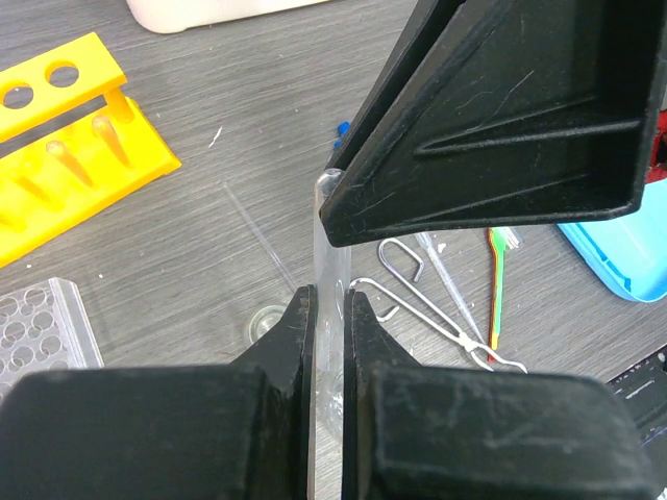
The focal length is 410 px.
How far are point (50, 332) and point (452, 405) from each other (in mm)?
344

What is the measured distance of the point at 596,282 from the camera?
42.7 cm

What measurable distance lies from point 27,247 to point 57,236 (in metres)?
0.022

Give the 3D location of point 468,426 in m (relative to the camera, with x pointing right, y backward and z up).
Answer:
(0.011, -0.032, -0.014)

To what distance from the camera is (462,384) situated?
0.112 ft

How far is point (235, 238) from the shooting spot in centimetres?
36.7

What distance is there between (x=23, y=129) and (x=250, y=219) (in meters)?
0.175

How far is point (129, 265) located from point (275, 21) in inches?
11.29

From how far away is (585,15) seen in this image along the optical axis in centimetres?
8.6

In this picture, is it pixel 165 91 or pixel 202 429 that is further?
pixel 165 91

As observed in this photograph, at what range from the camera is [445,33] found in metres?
0.095

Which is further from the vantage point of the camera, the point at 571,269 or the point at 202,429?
the point at 571,269

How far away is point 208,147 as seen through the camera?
0.381 metres

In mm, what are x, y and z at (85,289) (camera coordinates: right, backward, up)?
(-205, -335, -31)

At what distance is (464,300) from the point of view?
1.296 feet

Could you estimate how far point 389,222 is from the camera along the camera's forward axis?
4.65 inches

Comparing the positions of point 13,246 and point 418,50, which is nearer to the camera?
point 418,50

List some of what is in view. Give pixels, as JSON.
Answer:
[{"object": "yellow rack", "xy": [63, 177]}]
